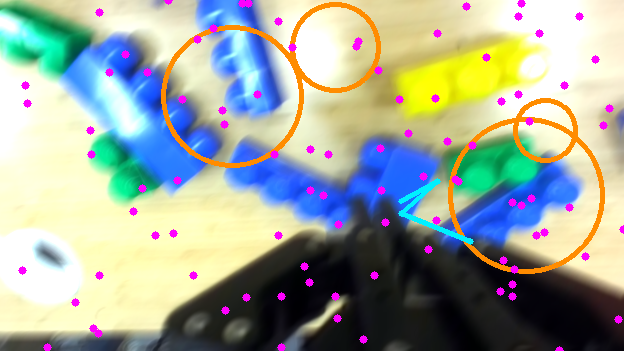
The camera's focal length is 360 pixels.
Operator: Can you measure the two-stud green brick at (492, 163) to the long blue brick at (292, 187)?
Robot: Roughly 0.167 metres.
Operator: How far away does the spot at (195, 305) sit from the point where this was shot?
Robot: Roughly 0.089 metres.
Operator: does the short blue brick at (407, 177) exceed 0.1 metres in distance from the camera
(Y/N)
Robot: Y
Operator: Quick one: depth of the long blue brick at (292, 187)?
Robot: Maybe 0.310 metres.
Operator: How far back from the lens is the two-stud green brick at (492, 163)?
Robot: It's roughly 0.293 metres from the lens.
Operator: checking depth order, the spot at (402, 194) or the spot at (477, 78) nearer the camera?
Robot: I'd say the spot at (477, 78).
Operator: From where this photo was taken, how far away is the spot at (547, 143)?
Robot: About 0.304 metres.
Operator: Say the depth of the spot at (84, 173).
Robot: About 0.349 metres from the camera.
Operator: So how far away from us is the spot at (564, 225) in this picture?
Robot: Looks like 0.330 metres.
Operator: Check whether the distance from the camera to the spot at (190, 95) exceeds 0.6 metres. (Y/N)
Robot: N
